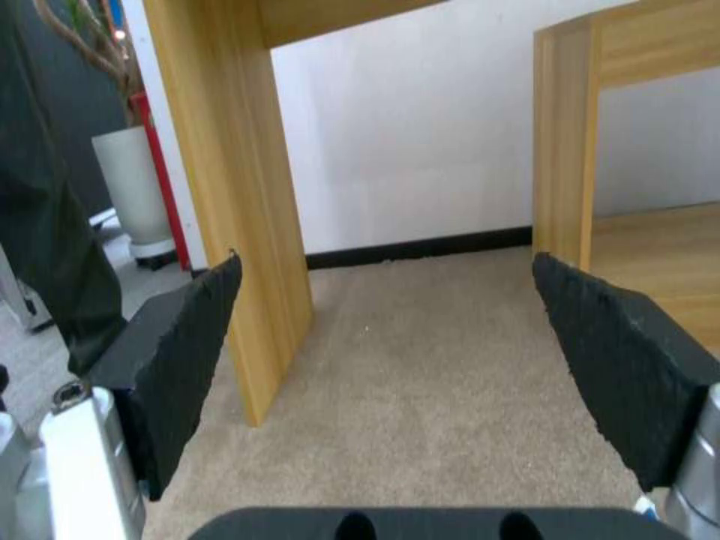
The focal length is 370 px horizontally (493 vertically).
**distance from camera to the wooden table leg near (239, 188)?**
Estimated at 71.0 cm.

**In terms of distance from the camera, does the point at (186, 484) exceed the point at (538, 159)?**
No

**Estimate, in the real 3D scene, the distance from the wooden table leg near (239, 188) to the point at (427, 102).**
It's about 64.8 cm.

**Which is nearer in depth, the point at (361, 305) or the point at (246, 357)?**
The point at (246, 357) is the nearer one.

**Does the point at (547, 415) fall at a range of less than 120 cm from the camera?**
Yes

